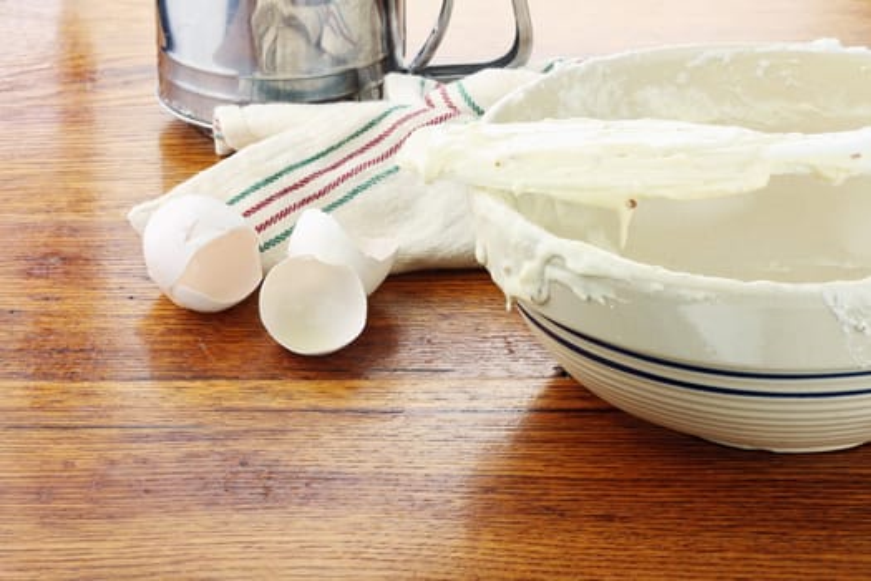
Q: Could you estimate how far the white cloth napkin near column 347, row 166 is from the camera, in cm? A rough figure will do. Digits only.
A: 86
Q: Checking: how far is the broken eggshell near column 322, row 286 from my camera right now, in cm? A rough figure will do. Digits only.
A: 77
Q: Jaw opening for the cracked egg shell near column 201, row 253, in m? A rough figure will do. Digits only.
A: 0.05
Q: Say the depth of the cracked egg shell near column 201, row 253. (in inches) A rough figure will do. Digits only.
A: 31
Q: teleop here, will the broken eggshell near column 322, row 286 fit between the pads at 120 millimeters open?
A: yes
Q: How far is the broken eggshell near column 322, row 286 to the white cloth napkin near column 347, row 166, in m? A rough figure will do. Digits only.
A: 0.10
